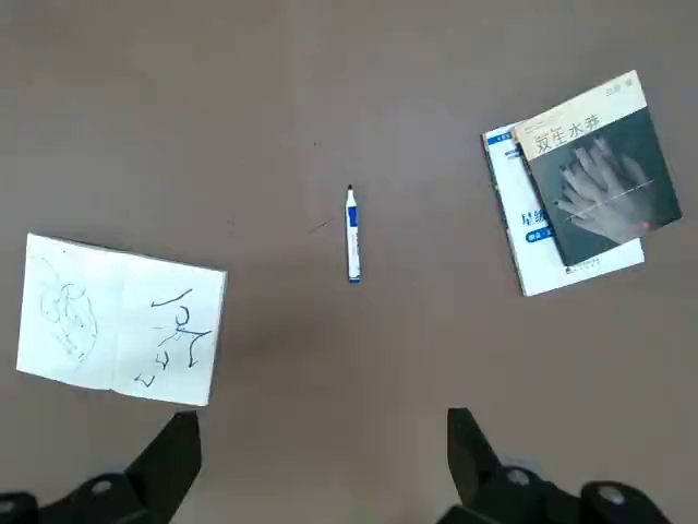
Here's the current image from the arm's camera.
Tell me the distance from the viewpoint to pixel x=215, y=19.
0.561 m
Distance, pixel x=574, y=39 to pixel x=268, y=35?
0.409 m
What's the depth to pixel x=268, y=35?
0.564 m
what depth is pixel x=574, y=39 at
0.559 m
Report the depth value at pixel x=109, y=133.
0.587 m
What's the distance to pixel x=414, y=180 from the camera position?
0.591 m
